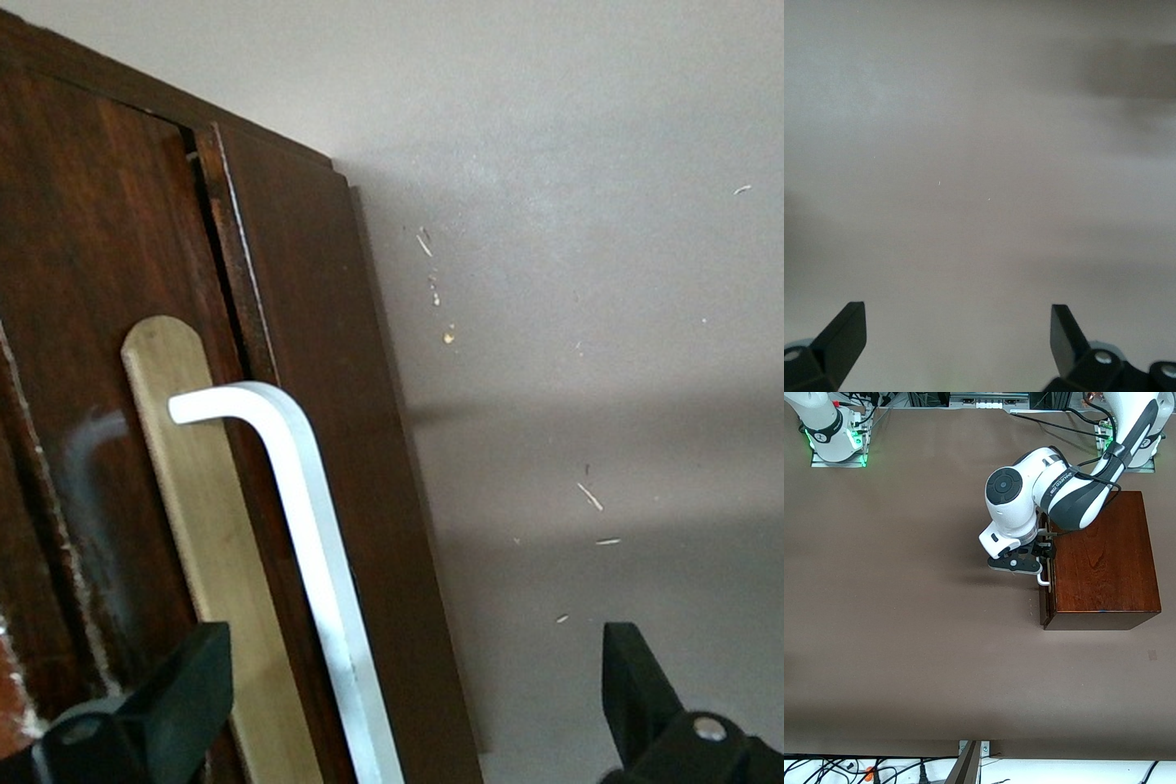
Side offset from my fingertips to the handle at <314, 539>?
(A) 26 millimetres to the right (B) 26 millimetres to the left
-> (B) 26 millimetres to the left
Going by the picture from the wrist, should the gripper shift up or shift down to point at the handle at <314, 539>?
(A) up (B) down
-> (A) up
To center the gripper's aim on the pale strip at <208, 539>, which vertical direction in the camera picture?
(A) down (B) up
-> (B) up
